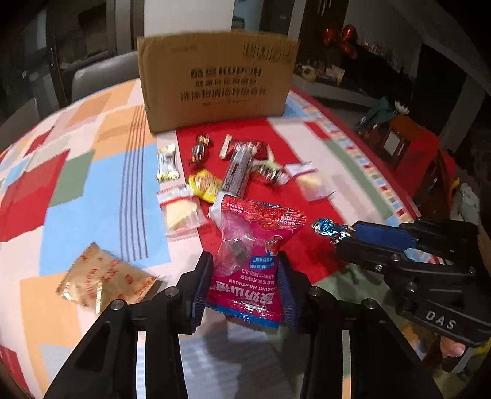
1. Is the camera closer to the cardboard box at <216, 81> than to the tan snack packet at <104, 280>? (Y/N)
N
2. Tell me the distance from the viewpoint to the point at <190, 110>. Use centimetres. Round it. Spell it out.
twenty-four centimetres
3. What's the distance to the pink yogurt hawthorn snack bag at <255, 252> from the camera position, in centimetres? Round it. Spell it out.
ten centimetres
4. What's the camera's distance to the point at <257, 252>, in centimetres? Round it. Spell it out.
ten centimetres
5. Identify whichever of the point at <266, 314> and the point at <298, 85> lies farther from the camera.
the point at <298, 85>
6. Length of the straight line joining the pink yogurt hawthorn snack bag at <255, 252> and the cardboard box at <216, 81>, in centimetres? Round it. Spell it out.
twenty-four centimetres
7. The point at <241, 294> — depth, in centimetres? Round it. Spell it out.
ten centimetres
